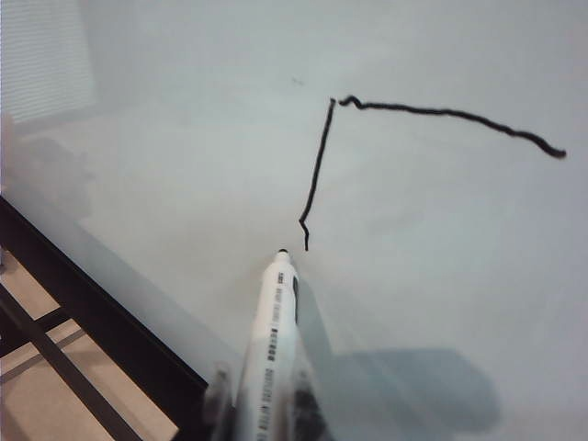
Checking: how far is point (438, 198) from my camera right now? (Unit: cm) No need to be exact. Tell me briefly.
About 14 centimeters from the camera.
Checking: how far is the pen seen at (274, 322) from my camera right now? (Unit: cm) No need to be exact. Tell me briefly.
About 13 centimeters from the camera.
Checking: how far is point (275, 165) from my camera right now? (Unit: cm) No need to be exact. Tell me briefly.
About 18 centimeters from the camera.
